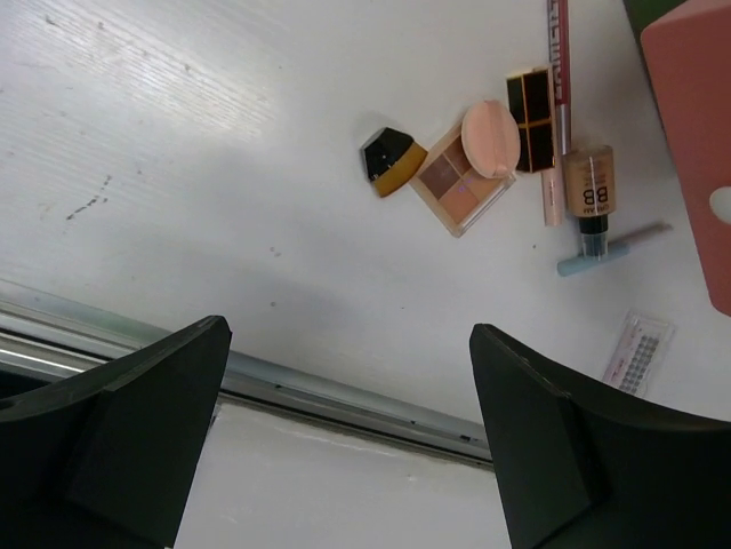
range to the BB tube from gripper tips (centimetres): 29
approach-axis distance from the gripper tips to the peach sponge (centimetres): 21
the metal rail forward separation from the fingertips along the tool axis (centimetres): 9
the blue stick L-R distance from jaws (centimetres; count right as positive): 23
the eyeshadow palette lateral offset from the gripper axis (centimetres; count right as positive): 7
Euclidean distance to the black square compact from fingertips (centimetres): 27
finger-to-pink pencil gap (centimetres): 31
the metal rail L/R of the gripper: left
